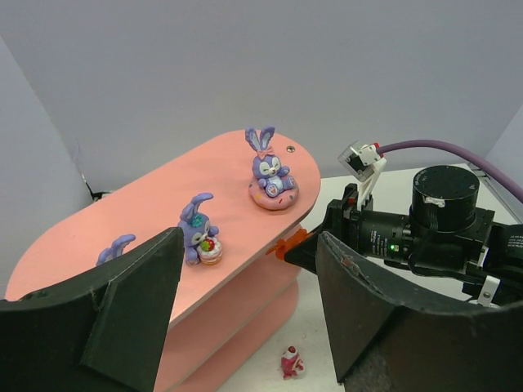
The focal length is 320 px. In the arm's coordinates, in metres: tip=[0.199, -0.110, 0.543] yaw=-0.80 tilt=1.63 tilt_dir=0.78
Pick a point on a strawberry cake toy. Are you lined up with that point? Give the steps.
Strawberry cake toy: at (202, 245)
Where the gripper would land if lowered straight down: (250, 360)
Gap right in the image ≈ -0.053 m
Gap up in the image ≈ 0.096 m
Image right, in the arm's axes = (cos(yaw), sin(yaw)) = (cos(-0.80), sin(-0.80)) = (0.697, -0.717)
Image up, in the arm's axes = (-sin(yaw), cos(yaw)) = (0.717, 0.697)
Move = gap right * image right + gap up * image up = -0.053 * (0.697, -0.717) + 0.096 * (0.717, 0.697) = (0.032, 0.105) m
Target = tip + move = (0.199, -0.110) + (0.032, 0.105) = (0.231, -0.005) m
Length of the move = sqrt(0.032^2 + 0.105^2) = 0.110 m
Lined up (within 0.02 m)? 0.110 >= 0.02, so no
